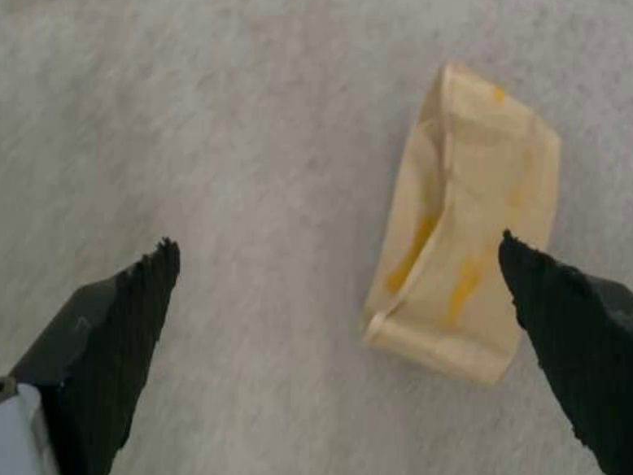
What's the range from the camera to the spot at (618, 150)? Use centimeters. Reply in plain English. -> From where the picture was taken, the spot at (618, 150) is about 31.1 cm away.
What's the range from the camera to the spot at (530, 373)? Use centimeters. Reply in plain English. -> From where the picture was taken, the spot at (530, 373) is about 29.1 cm away.
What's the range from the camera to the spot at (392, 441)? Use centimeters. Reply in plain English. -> From where the picture was taken, the spot at (392, 441) is about 29.8 cm away.
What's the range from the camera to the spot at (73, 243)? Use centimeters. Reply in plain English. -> From where the picture was taken, the spot at (73, 243) is about 36.7 cm away.
